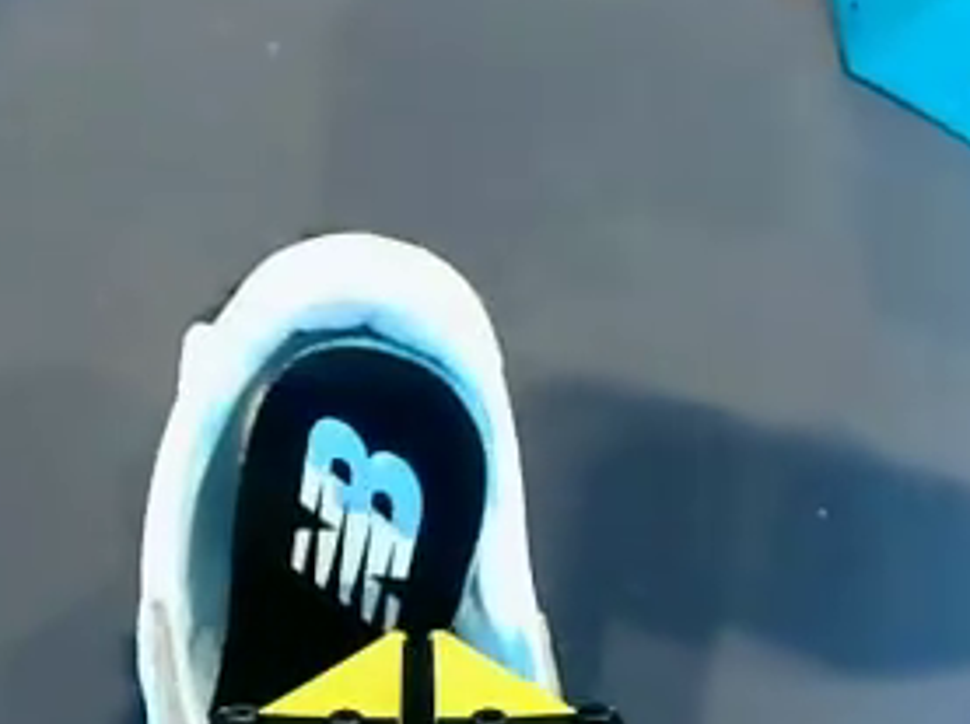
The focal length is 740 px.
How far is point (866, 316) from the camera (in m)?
0.312
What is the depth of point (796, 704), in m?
0.269
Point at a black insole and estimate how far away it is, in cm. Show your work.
Location: (365, 466)
Endpoints: (235, 517), (475, 542)
Span in the image = sqrt((475 - 235)**2 + (542 - 517)**2) = 241 px
Actual span ~ 5.1 cm
Distance = focal length * actual span / span in the image = 740 * 5.1 / 241 = 15.7 cm
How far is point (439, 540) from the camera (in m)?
0.152
